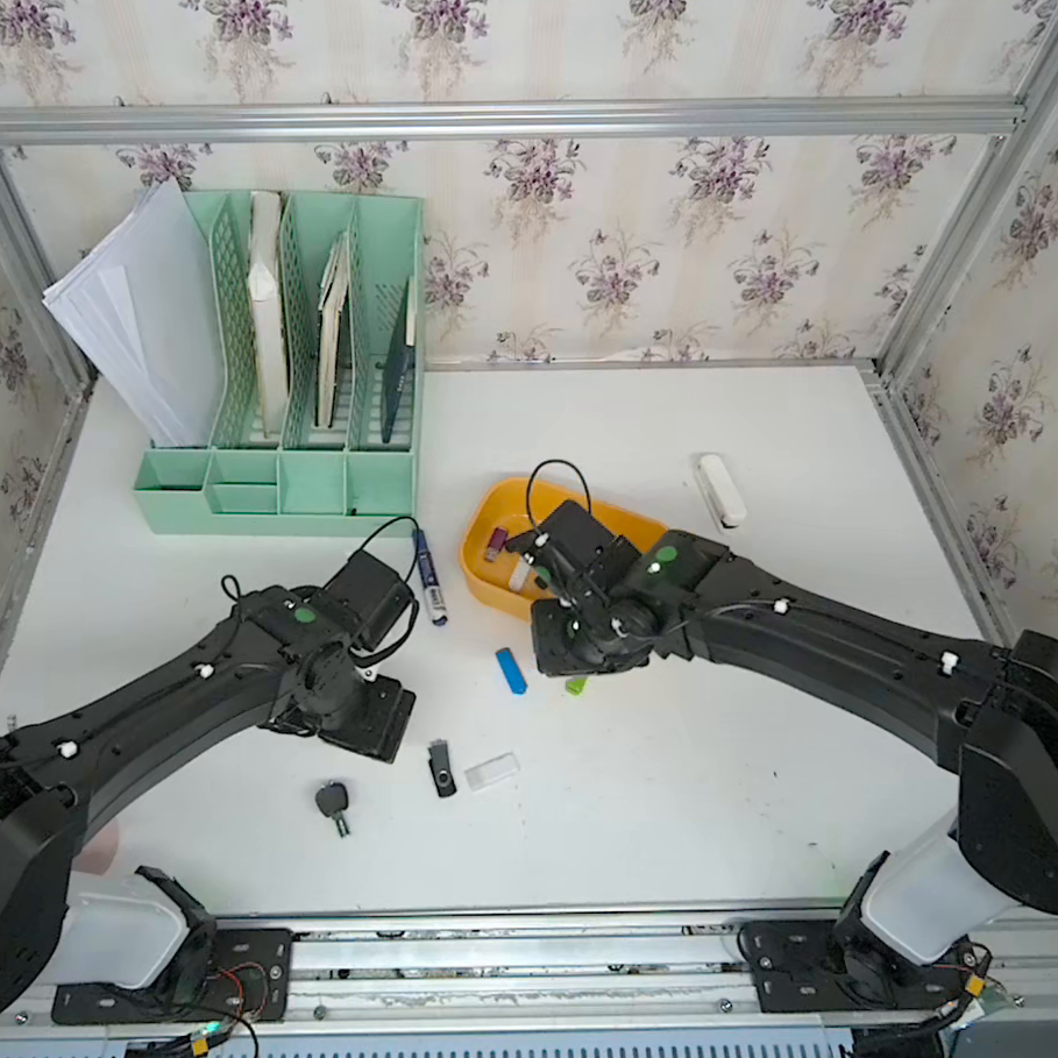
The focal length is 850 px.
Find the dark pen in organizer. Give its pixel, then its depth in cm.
(387, 423), 112.2 cm
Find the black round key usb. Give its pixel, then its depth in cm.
(331, 800), 81.5 cm
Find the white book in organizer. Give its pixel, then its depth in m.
(272, 405), 1.075 m
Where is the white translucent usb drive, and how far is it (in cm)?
(496, 767), 86.7 cm
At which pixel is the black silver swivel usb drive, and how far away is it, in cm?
(439, 754), 87.3 cm
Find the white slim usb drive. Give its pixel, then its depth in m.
(561, 752), 0.882 m
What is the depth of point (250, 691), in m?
0.547
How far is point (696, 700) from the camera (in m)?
0.913
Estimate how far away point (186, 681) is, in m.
0.523
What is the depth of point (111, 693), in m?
0.505
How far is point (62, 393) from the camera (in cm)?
124.1
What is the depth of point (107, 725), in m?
0.479
